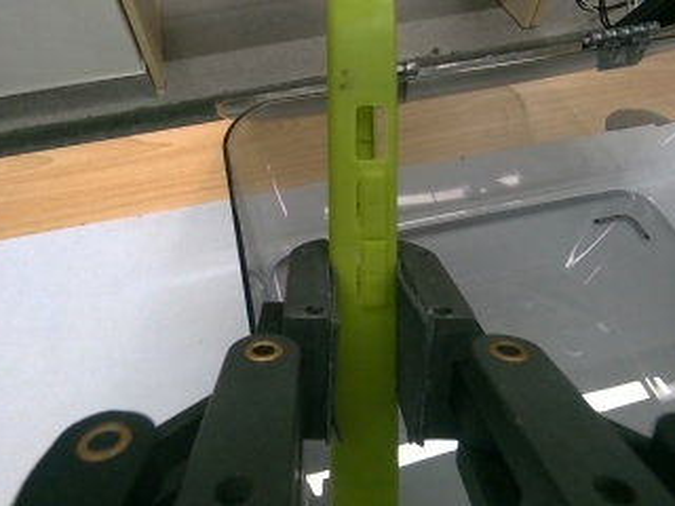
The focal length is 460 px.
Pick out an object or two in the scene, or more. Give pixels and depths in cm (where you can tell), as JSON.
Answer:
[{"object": "green phone case", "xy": [363, 211], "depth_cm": 9.5}, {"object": "clear bin", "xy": [538, 262]}]

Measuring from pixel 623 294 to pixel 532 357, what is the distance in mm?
199

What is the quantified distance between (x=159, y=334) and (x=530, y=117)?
208 millimetres

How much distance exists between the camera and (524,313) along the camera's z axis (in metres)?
0.231

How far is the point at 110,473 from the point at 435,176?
25.1 cm

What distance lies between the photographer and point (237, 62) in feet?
4.607

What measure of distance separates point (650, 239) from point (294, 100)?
209 millimetres

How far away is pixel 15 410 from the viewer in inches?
7.95

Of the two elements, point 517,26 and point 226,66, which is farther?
point 517,26

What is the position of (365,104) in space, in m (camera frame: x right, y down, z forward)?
(0.006, -0.030, 0.093)

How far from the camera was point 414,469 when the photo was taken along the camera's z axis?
187mm

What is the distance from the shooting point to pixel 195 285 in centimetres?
23.9

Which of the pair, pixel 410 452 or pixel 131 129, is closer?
pixel 410 452

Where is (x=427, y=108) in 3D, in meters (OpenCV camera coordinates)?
(0.037, -0.061, 0.194)

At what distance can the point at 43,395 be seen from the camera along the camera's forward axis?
206mm

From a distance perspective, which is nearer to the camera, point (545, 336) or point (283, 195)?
point (545, 336)

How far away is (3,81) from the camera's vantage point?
117.0cm

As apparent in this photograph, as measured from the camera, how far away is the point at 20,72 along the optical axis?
45.75 inches
